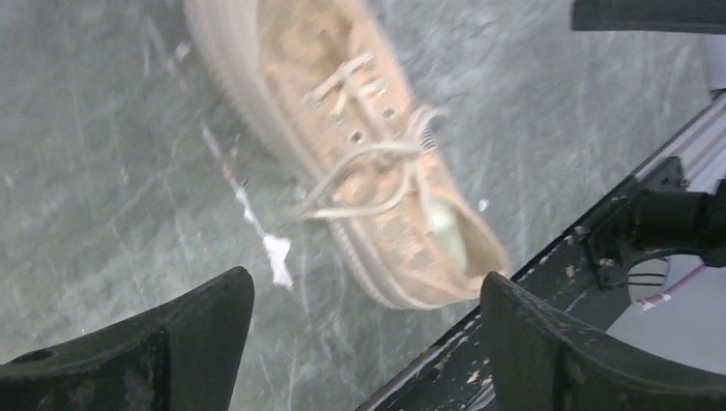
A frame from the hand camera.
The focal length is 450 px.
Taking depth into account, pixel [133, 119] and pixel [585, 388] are 24.4 cm apart.
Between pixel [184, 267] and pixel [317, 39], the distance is 14.8 cm.
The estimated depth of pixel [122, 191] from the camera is 23.9 cm.
